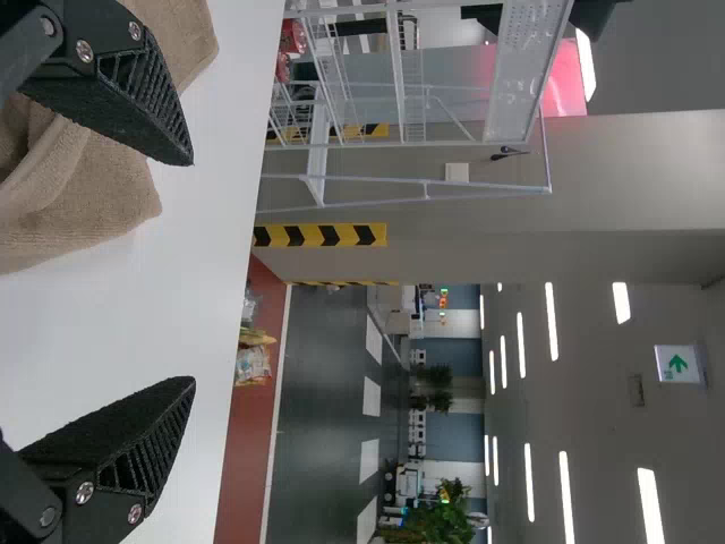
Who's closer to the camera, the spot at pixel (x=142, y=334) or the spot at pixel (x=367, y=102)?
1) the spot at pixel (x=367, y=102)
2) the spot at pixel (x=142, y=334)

2

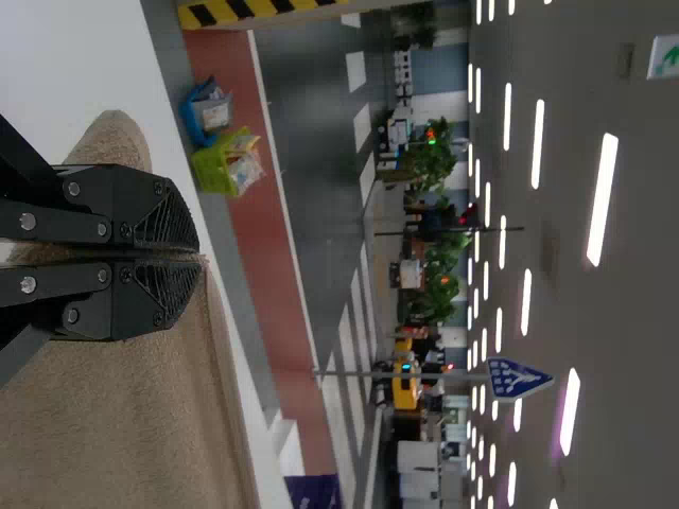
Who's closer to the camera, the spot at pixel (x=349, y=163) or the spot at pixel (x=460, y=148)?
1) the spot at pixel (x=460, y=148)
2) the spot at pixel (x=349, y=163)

2

